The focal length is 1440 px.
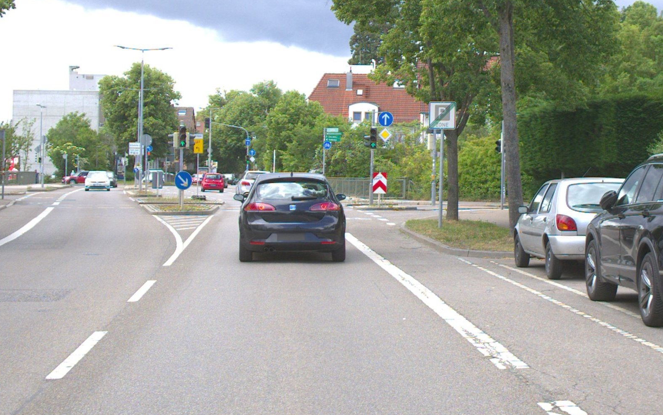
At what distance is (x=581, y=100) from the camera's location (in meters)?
32.8

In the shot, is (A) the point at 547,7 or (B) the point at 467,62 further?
(B) the point at 467,62

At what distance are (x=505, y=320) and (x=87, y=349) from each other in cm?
458

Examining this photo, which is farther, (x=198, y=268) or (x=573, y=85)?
(x=573, y=85)

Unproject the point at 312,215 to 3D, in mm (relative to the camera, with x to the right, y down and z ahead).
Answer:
(-293, 125, 22183)

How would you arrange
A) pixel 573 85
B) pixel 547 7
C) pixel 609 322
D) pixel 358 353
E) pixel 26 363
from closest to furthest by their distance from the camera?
pixel 26 363, pixel 358 353, pixel 609 322, pixel 547 7, pixel 573 85

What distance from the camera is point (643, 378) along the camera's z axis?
10.6m

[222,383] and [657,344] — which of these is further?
[657,344]

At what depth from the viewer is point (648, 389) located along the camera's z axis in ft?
32.9

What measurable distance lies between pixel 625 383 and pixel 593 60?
1700 cm

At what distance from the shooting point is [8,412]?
29.9 ft

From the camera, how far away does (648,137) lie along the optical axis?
3171cm

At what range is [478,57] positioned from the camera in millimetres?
29576

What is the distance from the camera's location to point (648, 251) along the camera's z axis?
14.0m

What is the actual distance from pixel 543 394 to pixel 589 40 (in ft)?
57.7

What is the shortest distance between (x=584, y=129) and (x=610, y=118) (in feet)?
7.42

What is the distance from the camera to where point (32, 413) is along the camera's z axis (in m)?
9.13

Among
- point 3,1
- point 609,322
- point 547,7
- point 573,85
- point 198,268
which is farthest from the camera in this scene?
point 573,85

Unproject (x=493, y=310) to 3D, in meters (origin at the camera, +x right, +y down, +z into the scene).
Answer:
(1.78, 1.12, 15.72)

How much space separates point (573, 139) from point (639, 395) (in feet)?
87.5

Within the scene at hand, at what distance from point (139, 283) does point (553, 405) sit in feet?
34.6

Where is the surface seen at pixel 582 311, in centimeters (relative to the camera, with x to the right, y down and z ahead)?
(272, 112, 1554)

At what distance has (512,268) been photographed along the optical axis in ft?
73.0
